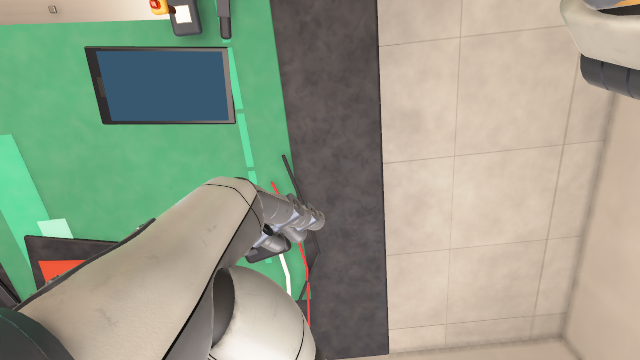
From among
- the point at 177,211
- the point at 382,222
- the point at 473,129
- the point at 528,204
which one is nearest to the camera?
the point at 177,211

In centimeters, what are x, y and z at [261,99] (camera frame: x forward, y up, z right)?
(76.9, 19.6, -14.2)

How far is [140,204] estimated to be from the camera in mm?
860

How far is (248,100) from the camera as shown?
769mm

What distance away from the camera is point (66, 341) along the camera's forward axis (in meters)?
0.060

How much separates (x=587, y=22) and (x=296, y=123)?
25.70 inches

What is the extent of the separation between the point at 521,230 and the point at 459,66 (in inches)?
38.73

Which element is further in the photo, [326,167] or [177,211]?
[326,167]

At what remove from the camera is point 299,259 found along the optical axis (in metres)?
0.933

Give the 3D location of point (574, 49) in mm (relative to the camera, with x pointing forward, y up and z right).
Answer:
(1430, 590, 1151)

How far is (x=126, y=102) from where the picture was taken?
2.490 ft

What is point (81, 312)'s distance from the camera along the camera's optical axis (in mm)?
64

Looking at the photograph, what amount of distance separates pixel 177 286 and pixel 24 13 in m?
0.953

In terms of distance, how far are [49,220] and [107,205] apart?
17.1cm

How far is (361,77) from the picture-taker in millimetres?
764

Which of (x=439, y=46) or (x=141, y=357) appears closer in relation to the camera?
(x=141, y=357)

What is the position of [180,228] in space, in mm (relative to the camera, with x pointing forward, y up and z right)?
(96, -15, -42)

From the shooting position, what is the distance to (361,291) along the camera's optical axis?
98.9 centimetres

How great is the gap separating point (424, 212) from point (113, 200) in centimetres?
141.1

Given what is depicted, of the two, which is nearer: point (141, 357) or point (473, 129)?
point (141, 357)

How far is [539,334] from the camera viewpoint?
2.031m

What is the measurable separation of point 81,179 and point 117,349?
0.968 meters

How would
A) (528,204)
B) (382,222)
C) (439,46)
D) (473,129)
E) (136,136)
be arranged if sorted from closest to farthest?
(136,136), (382,222), (439,46), (473,129), (528,204)
